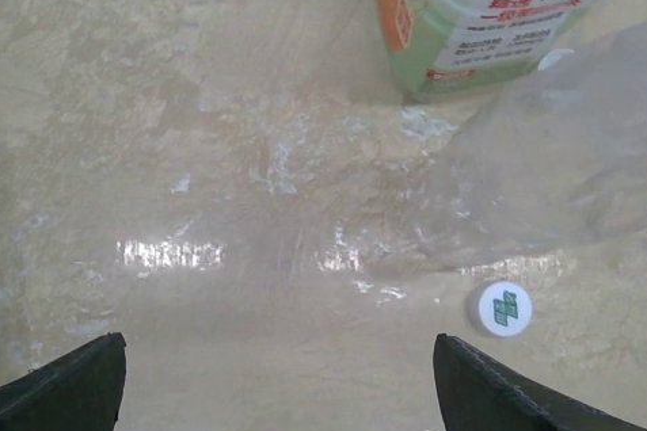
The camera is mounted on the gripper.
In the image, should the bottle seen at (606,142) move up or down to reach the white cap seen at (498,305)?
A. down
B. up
A
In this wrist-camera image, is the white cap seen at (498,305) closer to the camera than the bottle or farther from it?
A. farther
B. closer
A
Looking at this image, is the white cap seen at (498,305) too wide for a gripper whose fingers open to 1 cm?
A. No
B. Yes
B
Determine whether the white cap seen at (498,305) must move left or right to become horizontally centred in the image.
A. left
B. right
A
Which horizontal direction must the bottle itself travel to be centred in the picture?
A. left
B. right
A
